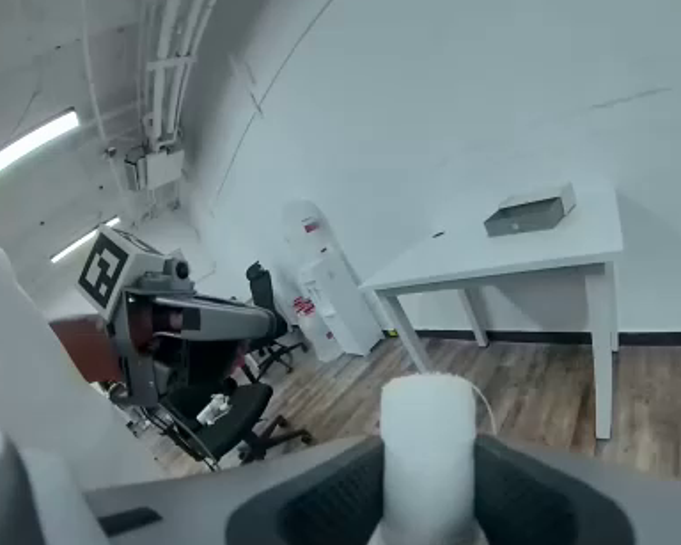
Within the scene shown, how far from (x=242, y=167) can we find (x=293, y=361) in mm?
2048

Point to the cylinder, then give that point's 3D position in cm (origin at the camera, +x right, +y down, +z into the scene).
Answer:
[431, 450], at (2.8, 6.2, 7.7)

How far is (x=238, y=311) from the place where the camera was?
23.3 centimetres

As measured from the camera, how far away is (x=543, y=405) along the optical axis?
815 millimetres

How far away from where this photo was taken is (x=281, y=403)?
86.16 inches

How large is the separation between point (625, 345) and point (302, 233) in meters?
2.135

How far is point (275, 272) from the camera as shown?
3361mm

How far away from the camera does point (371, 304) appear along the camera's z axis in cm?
214.9

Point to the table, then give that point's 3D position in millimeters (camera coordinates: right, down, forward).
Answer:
[573, 256], at (469, -50, 416)

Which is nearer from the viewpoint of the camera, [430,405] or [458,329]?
[430,405]

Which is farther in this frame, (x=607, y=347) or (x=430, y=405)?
(x=607, y=347)

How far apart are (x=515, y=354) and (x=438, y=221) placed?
33.29 inches

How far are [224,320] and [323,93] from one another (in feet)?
5.677

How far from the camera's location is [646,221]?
1.839 feet

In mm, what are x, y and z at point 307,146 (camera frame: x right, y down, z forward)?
(-254, -865, 1872)

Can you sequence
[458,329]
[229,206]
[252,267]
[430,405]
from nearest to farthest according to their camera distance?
[430,405]
[458,329]
[252,267]
[229,206]

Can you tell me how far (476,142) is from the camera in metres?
1.005

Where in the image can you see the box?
(532, 212)

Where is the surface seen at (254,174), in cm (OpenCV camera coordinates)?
(-84.4, -92.7, 264.1)

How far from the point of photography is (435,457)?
7.5cm
